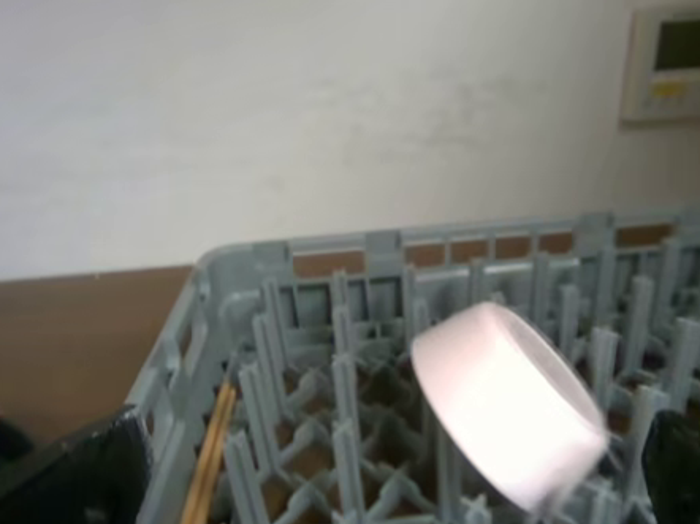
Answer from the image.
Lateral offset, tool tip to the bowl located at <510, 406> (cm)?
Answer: Right: 5.6 centimeters
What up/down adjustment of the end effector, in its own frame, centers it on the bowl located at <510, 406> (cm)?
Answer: Down: 9.7 centimeters
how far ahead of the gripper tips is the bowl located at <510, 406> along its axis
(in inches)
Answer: Approximately 4.5 inches
